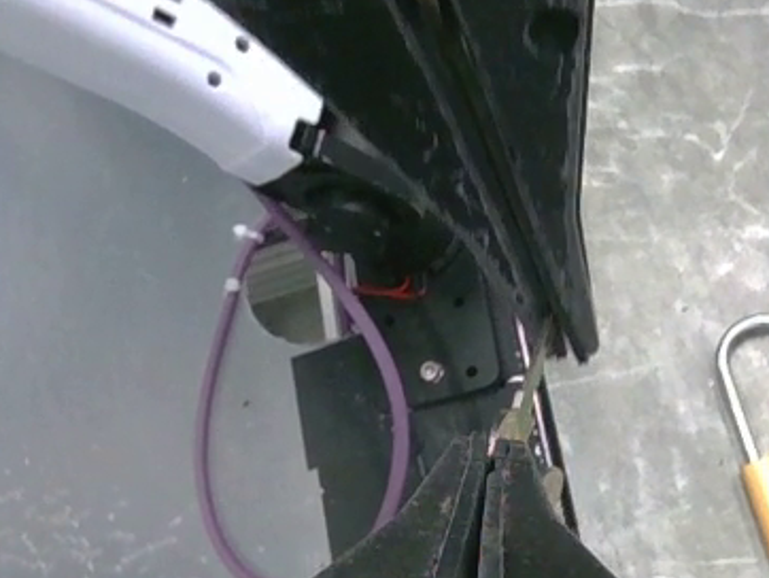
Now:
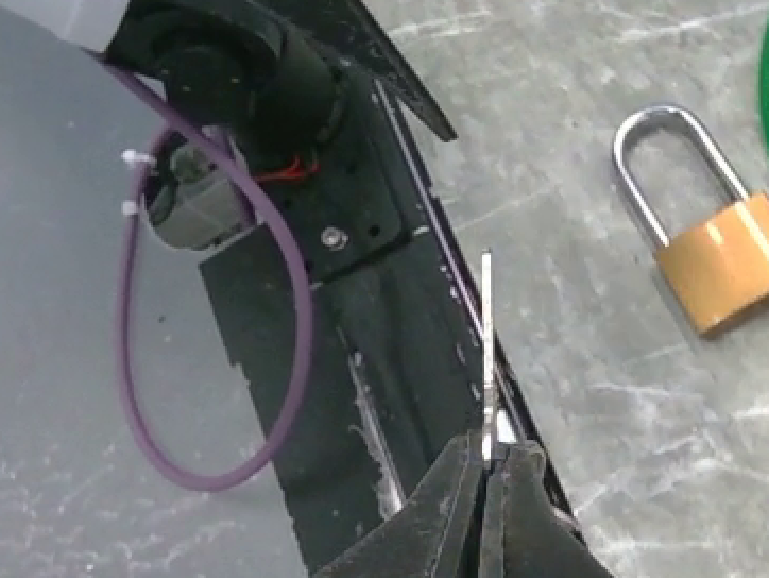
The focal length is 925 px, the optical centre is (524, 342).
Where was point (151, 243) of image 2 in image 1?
[248, 325]
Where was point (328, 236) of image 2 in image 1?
[426, 369]
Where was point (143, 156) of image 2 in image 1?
[252, 233]
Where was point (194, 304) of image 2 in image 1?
[281, 398]
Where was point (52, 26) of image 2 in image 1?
[217, 158]
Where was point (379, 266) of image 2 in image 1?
[469, 407]
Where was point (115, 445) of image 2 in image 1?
[182, 519]
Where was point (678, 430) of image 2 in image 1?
out of view
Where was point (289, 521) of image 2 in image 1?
out of view
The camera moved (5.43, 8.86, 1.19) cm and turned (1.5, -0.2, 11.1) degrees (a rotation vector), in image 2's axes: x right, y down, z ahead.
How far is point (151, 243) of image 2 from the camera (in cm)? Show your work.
Match in image 1: (248, 325)
Lens distortion: small
Corrected for the turn = (248, 325) rotated by (-1.5, 0.2, -11.1) degrees = (256, 402)
Disparity in y = 402 - 243 = 159 px
Pixels from centre = 402 - 342 = 60 px
Depth = (focal length × move down - pixels from centre × move ahead) / disparity = (925 × 8.86 - 60 × 1.19) / 159 = (8195.5 - 71.4) / 159 = 8124.1 / 159 = 51.1 cm
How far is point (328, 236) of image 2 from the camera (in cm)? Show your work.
Match in image 1: (426, 369)
Lens distortion: small
Corrected for the turn = (426, 369) rotated by (-1.5, 0.2, -11.1) degrees = (438, 411)
Disparity in y = 411 - 236 = 175 px
Pixels from centre = 411 - 342 = 69 px
Depth = (focal length × move down - pixels from centre × move ahead) / disparity = (925 × 8.86 - 69 × 1.19) / 175 = (8195.5 - 82.11) / 175 = 8113.39 / 175 = 46.4 cm
